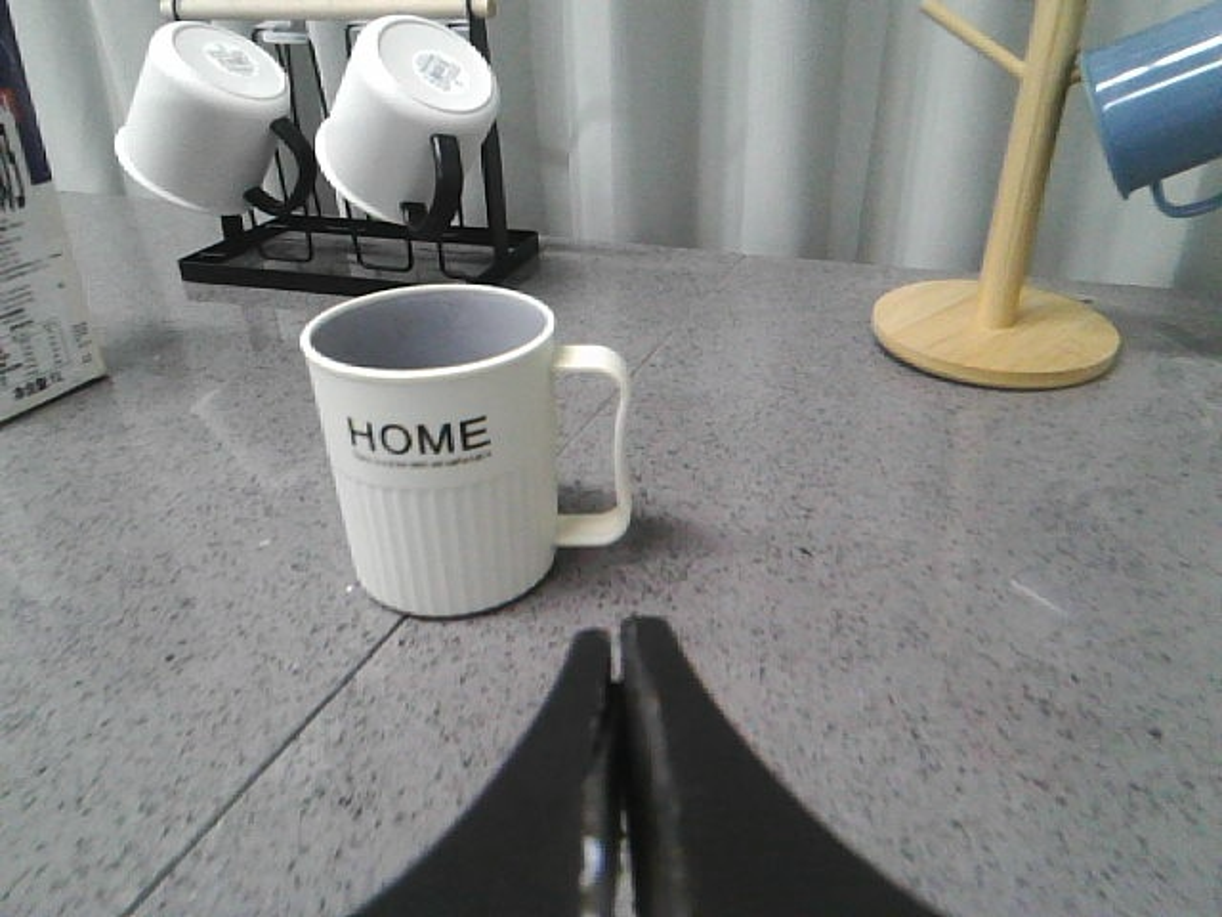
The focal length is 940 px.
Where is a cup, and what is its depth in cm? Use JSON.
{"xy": [430, 377], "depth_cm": 27.4}
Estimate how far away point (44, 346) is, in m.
0.483
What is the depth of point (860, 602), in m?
0.331
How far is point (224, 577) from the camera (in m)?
0.353
